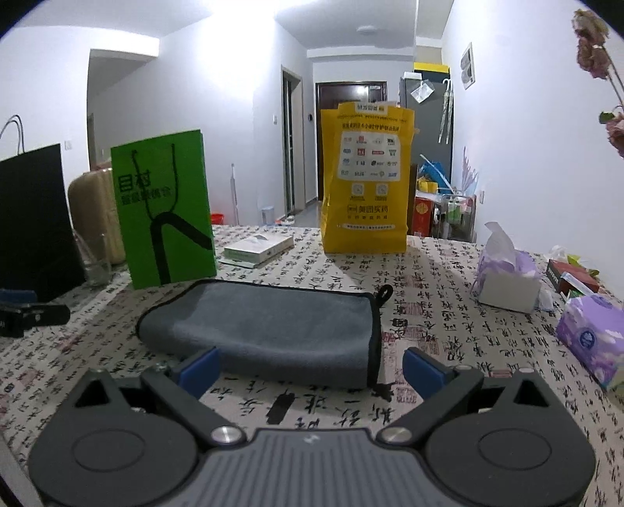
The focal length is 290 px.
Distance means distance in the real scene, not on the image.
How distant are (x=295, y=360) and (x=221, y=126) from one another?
10.013 feet

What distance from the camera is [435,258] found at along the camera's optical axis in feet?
1.898

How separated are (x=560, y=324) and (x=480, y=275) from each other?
0.158 metres

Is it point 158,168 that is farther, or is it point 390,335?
point 158,168

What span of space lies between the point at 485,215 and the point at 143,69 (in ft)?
13.307

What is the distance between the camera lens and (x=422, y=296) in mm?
434

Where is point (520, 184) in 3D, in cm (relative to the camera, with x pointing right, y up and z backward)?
(95.0, 44.1, -102.9)

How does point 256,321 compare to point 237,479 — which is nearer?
point 237,479

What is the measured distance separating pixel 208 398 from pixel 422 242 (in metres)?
0.599

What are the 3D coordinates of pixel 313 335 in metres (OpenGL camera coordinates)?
(0.000, -0.061, -0.316)

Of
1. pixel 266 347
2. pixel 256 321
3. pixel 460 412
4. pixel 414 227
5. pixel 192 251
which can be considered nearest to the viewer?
pixel 460 412

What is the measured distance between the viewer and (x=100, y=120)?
2.808 metres

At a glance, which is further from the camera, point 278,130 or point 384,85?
point 384,85

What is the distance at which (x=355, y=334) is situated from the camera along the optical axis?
0.324 metres

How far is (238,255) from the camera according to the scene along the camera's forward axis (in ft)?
1.906

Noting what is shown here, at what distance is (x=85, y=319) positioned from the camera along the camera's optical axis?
0.379 metres

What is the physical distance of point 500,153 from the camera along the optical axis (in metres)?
1.254

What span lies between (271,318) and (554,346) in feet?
1.294

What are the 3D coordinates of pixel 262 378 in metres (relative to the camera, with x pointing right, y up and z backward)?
(-0.054, -0.102, -0.288)

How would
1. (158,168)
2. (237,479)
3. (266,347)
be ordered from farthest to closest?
(158,168) > (266,347) > (237,479)

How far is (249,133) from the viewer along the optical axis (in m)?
2.628

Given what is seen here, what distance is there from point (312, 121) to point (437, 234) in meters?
3.375

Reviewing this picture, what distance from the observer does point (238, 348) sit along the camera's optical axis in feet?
0.956
